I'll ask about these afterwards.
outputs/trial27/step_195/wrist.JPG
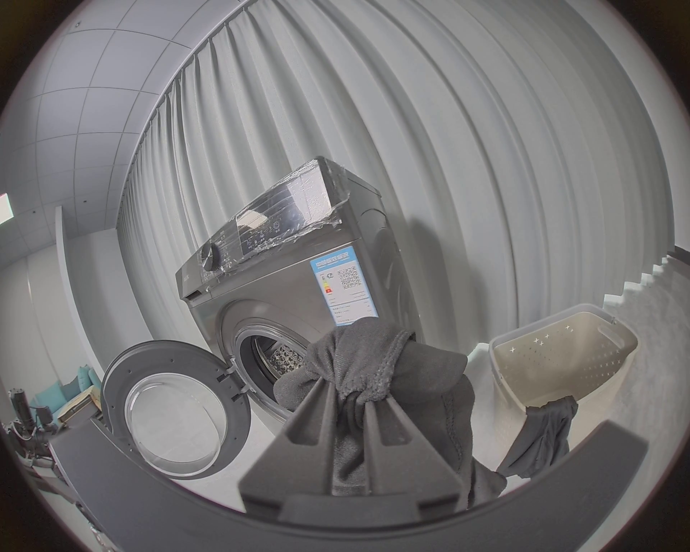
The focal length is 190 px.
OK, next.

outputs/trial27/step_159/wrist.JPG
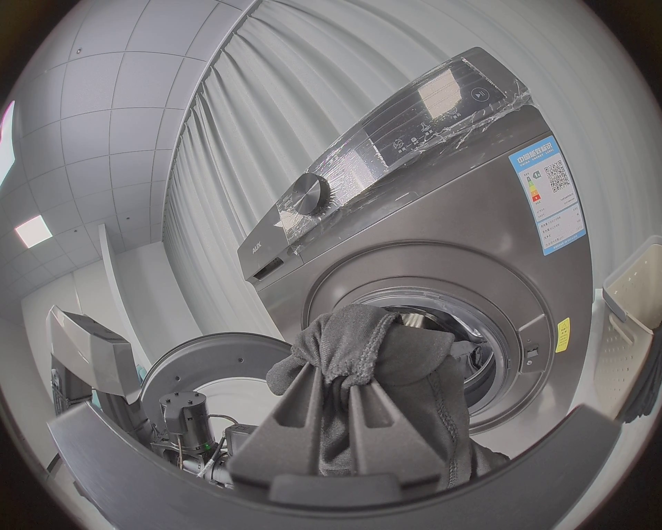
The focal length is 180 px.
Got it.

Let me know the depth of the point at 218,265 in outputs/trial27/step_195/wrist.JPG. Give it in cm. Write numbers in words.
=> thirty-four centimetres
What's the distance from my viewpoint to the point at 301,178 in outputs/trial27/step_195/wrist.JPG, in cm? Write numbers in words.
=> twenty-four centimetres
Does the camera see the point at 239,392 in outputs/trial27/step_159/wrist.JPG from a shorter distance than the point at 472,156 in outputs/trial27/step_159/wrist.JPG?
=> nope
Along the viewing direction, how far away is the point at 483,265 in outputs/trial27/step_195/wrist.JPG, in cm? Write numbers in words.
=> sixty-eight centimetres
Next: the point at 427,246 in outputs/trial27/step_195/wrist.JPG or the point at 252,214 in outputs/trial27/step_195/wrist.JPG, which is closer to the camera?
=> the point at 252,214 in outputs/trial27/step_195/wrist.JPG
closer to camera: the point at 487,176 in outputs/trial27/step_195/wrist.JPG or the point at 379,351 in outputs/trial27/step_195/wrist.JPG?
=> the point at 379,351 in outputs/trial27/step_195/wrist.JPG
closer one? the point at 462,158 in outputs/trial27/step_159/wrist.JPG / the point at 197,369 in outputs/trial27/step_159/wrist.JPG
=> the point at 462,158 in outputs/trial27/step_159/wrist.JPG
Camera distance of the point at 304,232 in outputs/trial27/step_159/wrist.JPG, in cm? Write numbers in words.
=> twenty-seven centimetres
